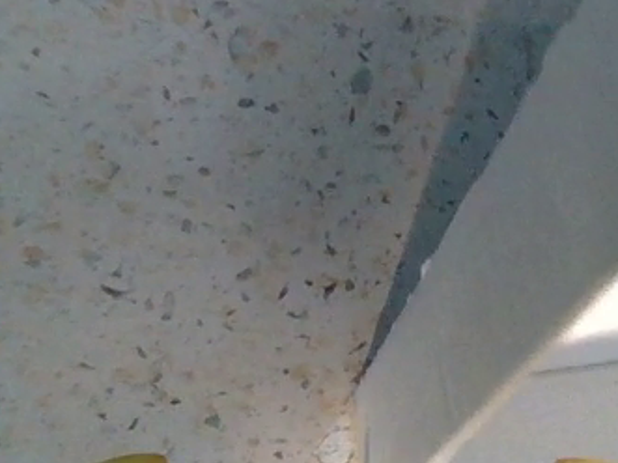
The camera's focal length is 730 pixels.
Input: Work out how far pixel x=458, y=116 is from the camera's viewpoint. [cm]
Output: 14.3 centimeters, roughly.
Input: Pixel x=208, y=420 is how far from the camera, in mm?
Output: 135 millimeters or so.
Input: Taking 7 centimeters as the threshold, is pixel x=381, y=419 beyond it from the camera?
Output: Yes
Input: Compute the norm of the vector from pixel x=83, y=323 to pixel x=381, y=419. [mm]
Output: Roughly 54 millimeters in a straight line.
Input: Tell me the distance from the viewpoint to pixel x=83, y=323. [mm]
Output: The depth is 126 millimeters.
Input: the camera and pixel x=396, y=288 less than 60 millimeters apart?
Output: No
